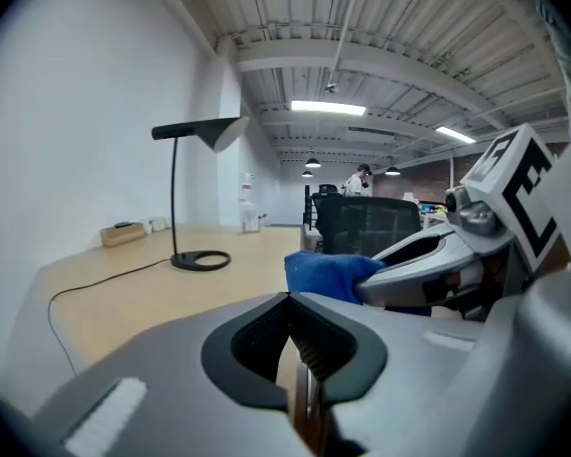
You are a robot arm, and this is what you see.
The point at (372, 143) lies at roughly 4.121 m from the camera.
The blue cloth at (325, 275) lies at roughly 0.143 m from the camera.
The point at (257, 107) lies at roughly 2.721 m from the camera.
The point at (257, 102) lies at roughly 2.593 m from the camera.
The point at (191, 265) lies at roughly 0.425 m from the camera.
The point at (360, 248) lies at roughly 0.615 m from the camera.
